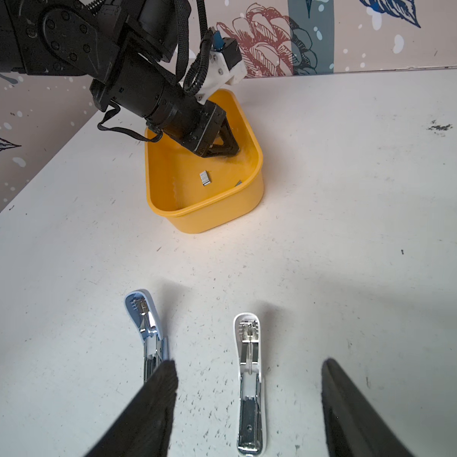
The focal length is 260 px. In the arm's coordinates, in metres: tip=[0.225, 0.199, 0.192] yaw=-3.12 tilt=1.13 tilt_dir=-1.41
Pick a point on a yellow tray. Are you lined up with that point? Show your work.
Yellow tray: at (197, 206)
Where the gripper would land if lowered vertically: (300, 407)
Error right in the picture ≈ -0.092 m
Error up in the picture ≈ 0.187 m
Picture right, in the arm's axes = (cos(yaw), sin(yaw)) = (cos(-3.12), sin(-3.12)) = (-1.000, -0.022)
Picture up, in the arm's axes = (-sin(yaw), cos(yaw)) = (0.022, -1.000)
Move = error right × picture right + error up × picture up = -0.092 × (-1.000, -0.022) + 0.187 × (0.022, -1.000) = (0.096, -0.185) m
Goal = tip + move = (0.225, 0.199) + (0.096, -0.185) = (0.321, 0.014) m
Distance to move = √(0.096² + (-0.185)²) = 0.208 m
Lined up (within 0.02 m)? 0.208 ≥ 0.02, so no
